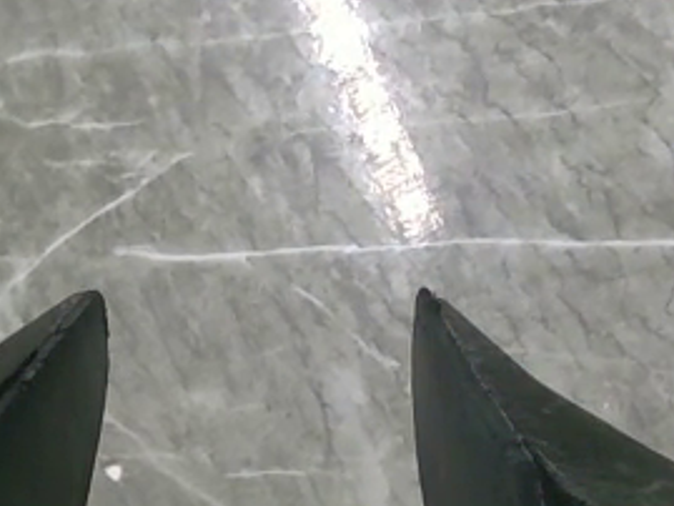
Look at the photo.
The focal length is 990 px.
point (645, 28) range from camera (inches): 11.6
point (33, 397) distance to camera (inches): 4.3
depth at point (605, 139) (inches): 11.8
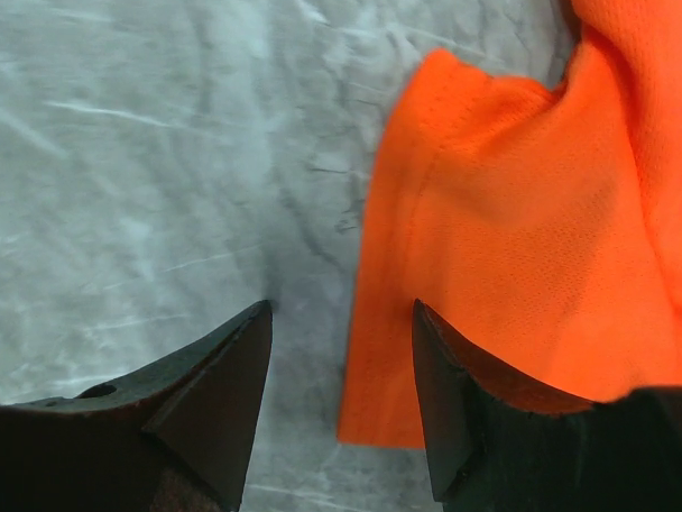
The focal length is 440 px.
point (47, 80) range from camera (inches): 4.6
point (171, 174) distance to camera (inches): 5.1
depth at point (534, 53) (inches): 4.4
